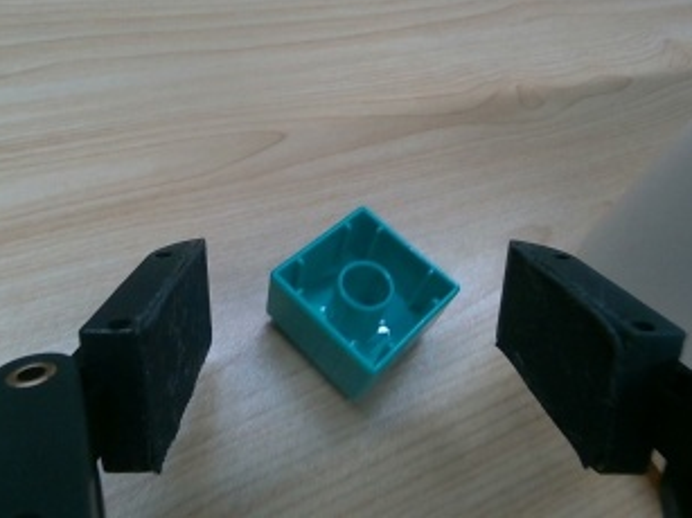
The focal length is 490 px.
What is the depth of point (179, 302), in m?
0.081
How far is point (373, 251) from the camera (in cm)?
12.4
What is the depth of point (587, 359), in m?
0.072
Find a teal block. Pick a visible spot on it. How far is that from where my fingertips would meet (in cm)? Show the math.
Where the fingertips would meet: at (351, 280), depth ~ 11.4 cm
Teal block: at (336, 300), depth ~ 11.2 cm
Forward = object depth - fingertip depth = 11.2 - 11.4 = -0.2 cm
Right of the fingertips ~ -0.3 cm
Down from the fingertips ~ 0.4 cm
Distance = sqrt(forward**2 + right**2 + down**2) = sqrt((-0.2)**2 + (-0.3)**2 + 0.4**2) = 0.5 cm
